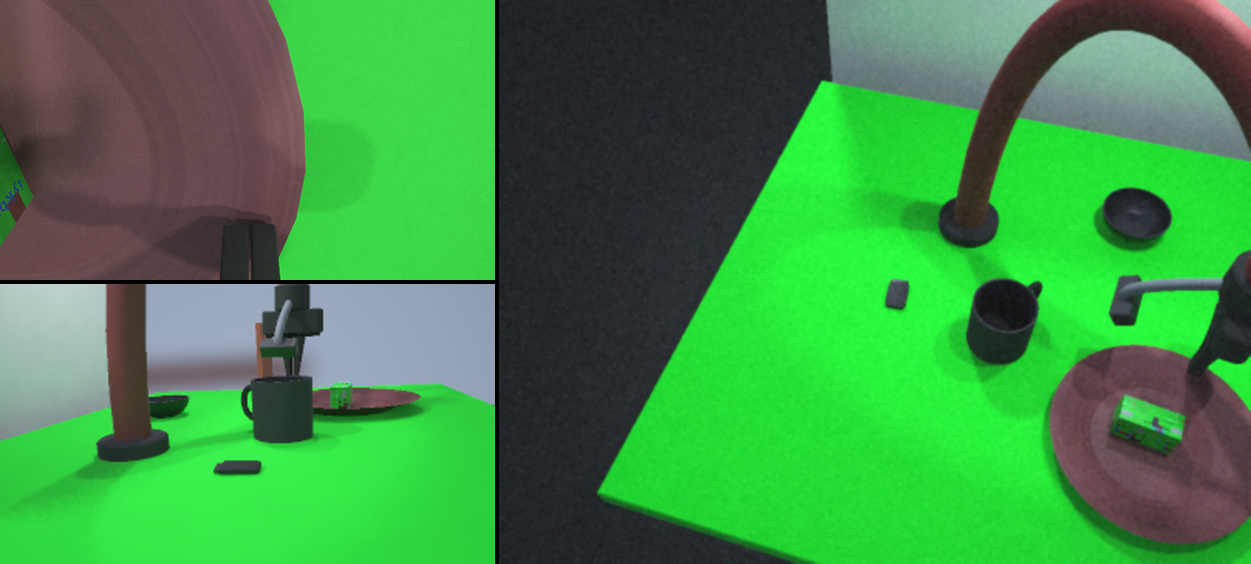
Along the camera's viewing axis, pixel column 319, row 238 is 6.5 inches out.
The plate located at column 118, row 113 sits 4.6 inches from the camera.
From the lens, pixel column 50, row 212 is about 5.7 inches away.
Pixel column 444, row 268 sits 7.1 inches from the camera.
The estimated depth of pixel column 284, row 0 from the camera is 4.0 inches.
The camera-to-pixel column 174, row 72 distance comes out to 4.0 inches.
